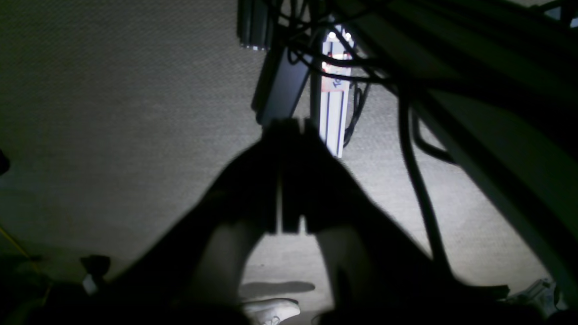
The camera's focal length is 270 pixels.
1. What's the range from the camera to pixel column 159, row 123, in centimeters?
66.1 cm, roughly.
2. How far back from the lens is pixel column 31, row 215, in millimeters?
It's about 868 mm away.
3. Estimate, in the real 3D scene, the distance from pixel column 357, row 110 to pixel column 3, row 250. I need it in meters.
Somewhere around 1.348 m.
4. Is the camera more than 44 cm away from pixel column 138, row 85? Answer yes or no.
yes
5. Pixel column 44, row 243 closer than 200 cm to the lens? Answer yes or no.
yes
